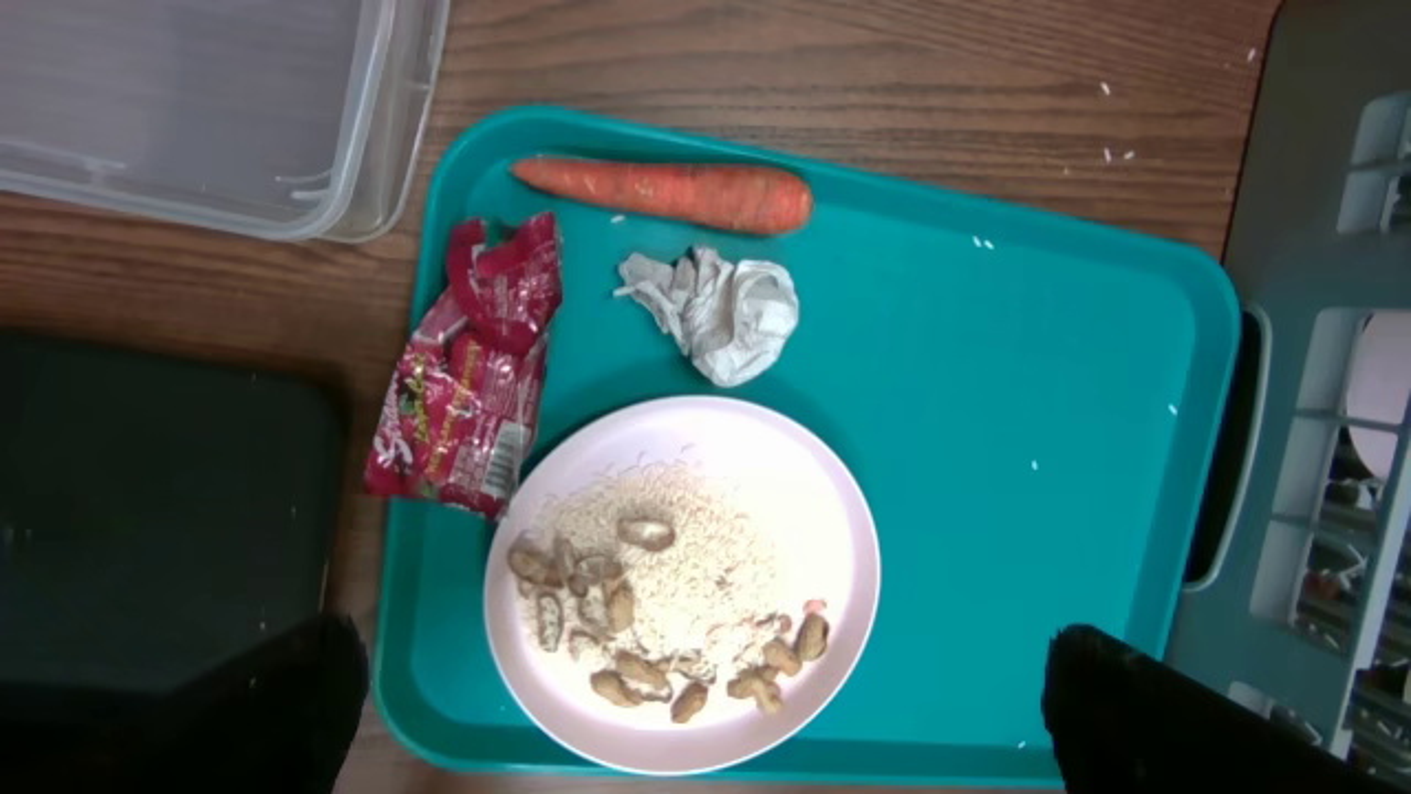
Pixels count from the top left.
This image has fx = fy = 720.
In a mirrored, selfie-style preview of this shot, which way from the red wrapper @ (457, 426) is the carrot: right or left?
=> Left
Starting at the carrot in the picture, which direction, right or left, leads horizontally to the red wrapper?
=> Left
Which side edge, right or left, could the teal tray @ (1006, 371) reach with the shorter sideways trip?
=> Right
